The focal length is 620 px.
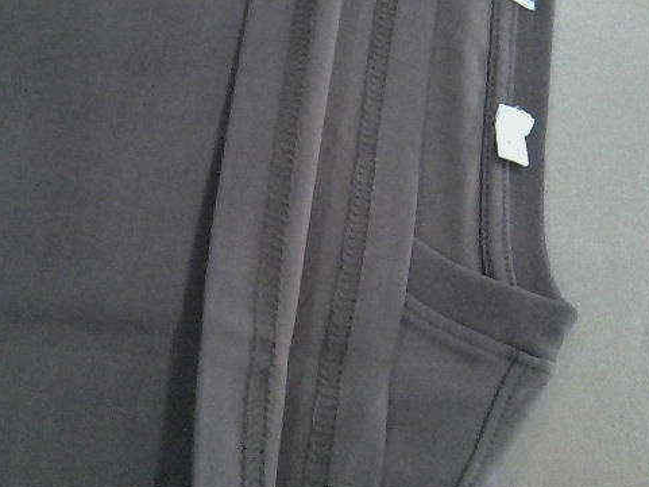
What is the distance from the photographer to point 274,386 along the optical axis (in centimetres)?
16.9

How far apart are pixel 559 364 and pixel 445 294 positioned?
1.76 inches

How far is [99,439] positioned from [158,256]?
1.92 inches

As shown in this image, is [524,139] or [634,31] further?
[634,31]

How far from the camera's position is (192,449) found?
0.160 metres

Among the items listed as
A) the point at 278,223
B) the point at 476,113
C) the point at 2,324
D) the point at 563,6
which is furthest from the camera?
the point at 563,6

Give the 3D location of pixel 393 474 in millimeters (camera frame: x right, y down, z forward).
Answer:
(19, 64, 175)

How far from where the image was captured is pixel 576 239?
21.1 cm

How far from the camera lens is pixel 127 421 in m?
0.156

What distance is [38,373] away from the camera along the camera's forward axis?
0.498 feet

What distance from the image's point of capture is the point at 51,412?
0.495 feet

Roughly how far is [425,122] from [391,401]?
0.087 metres

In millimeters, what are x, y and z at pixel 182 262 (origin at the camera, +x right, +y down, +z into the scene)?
(-39, 5, 169)

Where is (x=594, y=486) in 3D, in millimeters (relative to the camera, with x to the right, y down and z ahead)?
(83, 75, 195)

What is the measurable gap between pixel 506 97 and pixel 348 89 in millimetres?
56

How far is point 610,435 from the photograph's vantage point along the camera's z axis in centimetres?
20.1

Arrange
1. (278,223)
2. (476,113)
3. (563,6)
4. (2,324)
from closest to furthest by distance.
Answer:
(2,324) < (278,223) < (476,113) < (563,6)

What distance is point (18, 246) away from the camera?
156mm

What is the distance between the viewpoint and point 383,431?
177 mm

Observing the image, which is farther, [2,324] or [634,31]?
[634,31]

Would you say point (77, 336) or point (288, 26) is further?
point (288, 26)

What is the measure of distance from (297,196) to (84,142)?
61 millimetres
